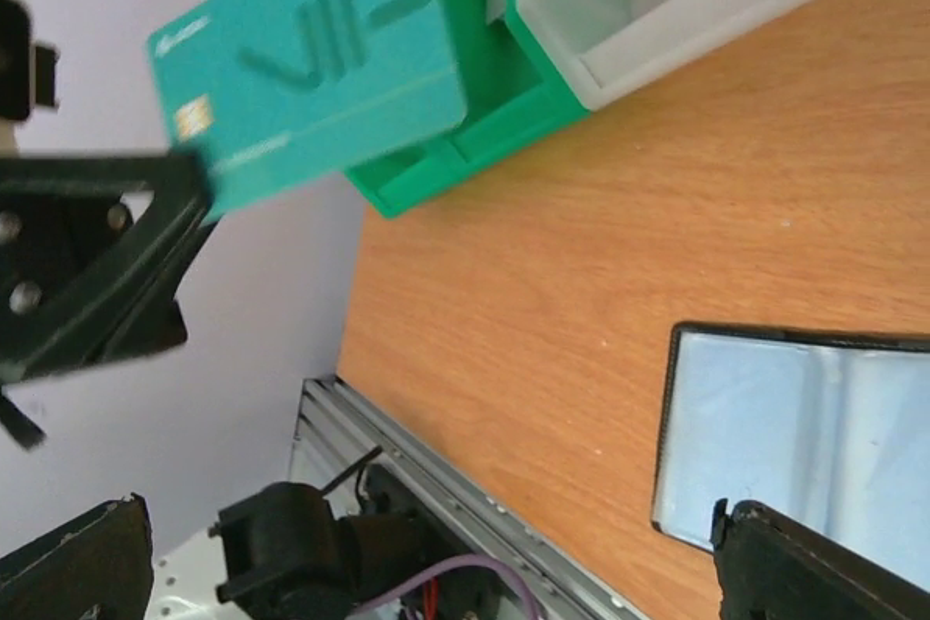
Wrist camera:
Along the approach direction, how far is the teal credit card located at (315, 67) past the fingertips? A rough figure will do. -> 84 mm
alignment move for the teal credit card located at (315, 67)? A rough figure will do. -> Left by 28 mm, up by 62 mm
